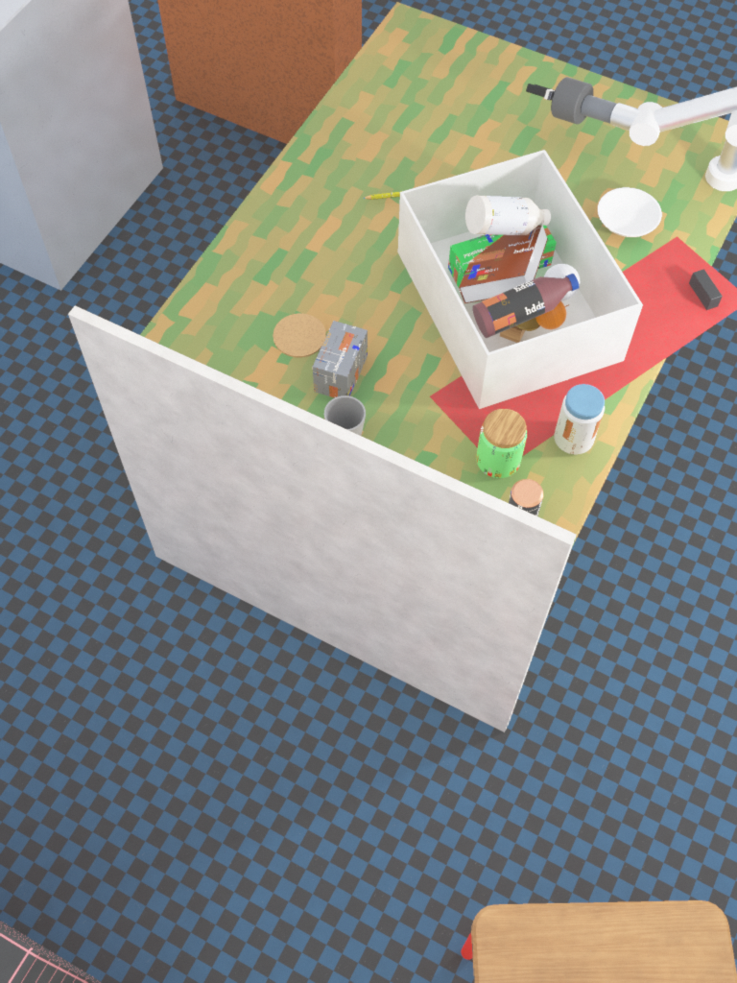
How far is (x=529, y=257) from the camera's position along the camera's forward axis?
7.029ft

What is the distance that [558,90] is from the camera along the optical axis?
7.677 ft

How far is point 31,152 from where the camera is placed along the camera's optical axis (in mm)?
2819

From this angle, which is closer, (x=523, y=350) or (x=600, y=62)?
(x=523, y=350)

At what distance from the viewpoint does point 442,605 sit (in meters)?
2.20

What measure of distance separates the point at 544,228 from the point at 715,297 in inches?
13.91

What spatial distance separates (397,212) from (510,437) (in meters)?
0.65

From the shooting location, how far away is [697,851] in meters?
2.49

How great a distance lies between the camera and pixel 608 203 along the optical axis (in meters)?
2.37

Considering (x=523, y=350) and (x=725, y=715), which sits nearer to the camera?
(x=523, y=350)

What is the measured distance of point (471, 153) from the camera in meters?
2.46

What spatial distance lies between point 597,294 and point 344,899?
1.34 metres

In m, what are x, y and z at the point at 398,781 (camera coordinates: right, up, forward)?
(0.067, -0.640, 2.555)

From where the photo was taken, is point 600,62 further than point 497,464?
Yes

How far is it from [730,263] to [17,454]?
2.01 metres

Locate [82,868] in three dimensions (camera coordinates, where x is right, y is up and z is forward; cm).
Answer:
(-60.9, -80.0, 246.4)

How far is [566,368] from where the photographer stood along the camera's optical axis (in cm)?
214.0
